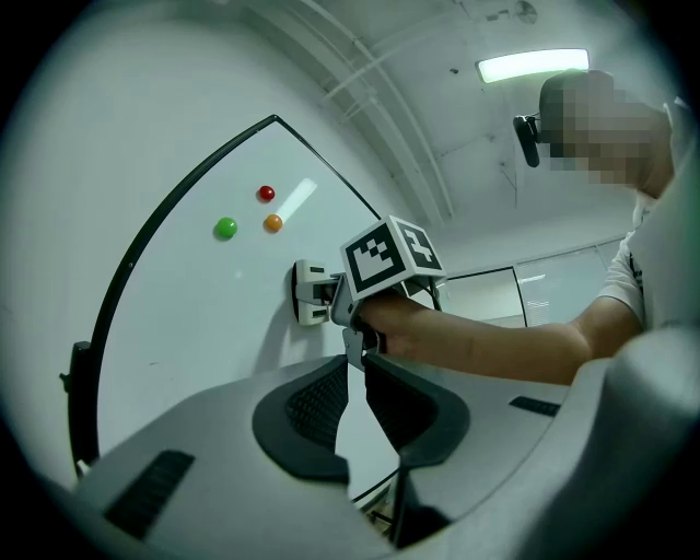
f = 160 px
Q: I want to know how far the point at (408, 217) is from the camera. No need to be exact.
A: 236 centimeters.
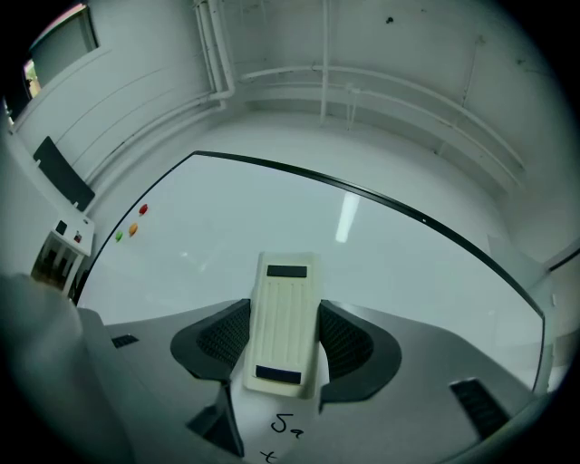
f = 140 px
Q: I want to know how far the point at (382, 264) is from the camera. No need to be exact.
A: 13 centimeters.
